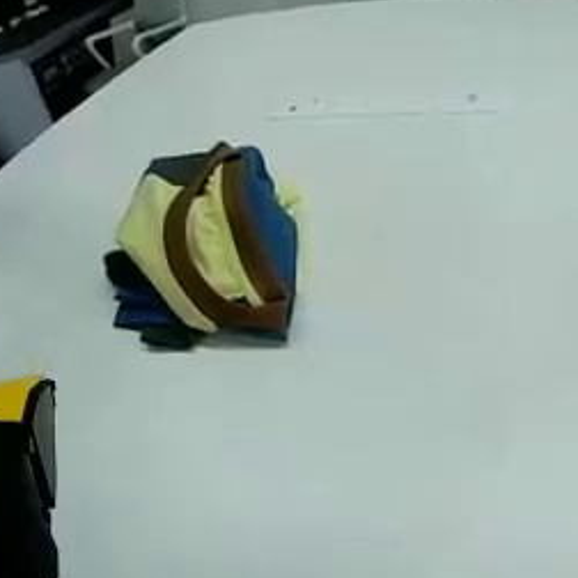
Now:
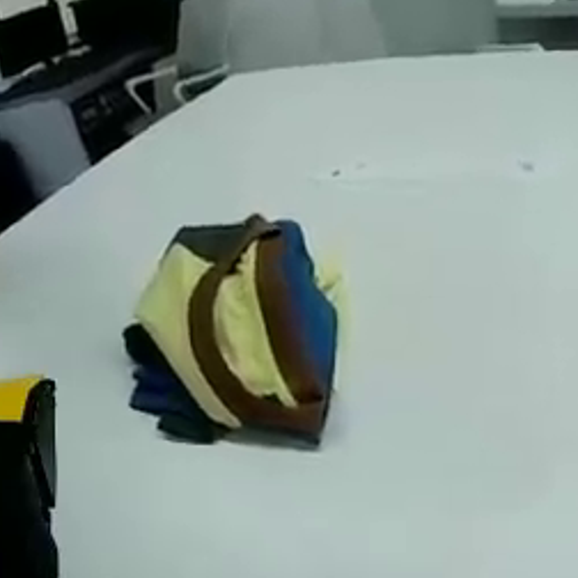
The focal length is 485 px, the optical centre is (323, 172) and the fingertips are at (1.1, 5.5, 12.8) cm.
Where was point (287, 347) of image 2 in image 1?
[254, 256]
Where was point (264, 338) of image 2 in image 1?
[233, 249]
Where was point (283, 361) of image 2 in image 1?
[250, 268]
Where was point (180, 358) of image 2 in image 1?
[158, 275]
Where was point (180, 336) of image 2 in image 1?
[157, 254]
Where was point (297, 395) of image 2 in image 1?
[263, 296]
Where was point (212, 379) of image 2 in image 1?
[188, 289]
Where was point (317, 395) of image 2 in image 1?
[282, 296]
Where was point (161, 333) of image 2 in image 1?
[140, 254]
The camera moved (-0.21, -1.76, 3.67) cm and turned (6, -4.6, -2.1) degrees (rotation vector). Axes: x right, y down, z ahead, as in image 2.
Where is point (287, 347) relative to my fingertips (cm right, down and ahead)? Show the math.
Match in image 1: (254, 256)
Lens distortion: too large to triangulate
Estimated depth ~ 28.8 cm
Right of the camera ~ -2.2 cm
Down from the camera ~ 10.9 cm
From the fingertips = (right, down, depth) - fingertips = (-2.2, 10.9, 28.8) - (1.1, 5.5, 12.8) = (-3.3, 5.4, 16.0) cm
Is that point where the fingertips would close? no
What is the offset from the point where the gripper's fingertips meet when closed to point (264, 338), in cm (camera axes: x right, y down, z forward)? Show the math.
Match in image 1: (233, 249)
Lens distortion: too large to triangulate
Estimated depth ~ 29.4 cm
Right of the camera ~ -3.7 cm
Down from the camera ~ 10.6 cm
From the fingertips = (right, down, depth) - fingertips = (-3.7, 10.6, 29.4) - (1.1, 5.5, 12.8) = (-4.8, 5.1, 16.6) cm
Is that point where the fingertips would close? no
